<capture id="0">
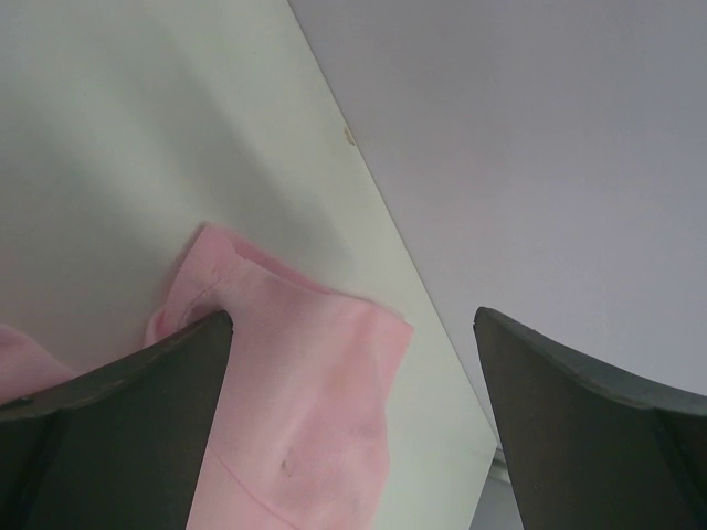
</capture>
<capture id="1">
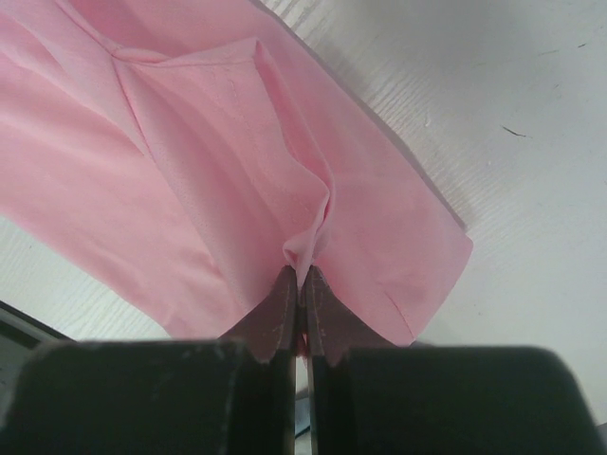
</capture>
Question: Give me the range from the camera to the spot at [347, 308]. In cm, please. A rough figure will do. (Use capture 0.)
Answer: 20 cm

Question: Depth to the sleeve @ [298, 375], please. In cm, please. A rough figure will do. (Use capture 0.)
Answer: 18 cm

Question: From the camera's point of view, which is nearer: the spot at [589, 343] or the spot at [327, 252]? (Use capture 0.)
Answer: The spot at [327, 252]

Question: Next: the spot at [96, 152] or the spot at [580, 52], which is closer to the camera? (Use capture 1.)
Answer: The spot at [580, 52]

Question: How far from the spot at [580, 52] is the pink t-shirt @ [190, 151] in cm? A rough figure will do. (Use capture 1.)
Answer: 20 cm

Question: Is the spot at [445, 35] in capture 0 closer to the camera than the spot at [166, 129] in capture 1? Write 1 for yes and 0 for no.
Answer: 1

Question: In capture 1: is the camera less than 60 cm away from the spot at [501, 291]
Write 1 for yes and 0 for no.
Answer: 1

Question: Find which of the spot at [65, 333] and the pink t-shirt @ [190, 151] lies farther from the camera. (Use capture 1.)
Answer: The spot at [65, 333]

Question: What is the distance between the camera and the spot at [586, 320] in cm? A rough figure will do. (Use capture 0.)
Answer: 22 cm

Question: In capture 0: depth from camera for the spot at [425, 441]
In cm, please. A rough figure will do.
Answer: 31 cm

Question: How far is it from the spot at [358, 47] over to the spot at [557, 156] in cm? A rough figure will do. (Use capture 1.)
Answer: 13 cm

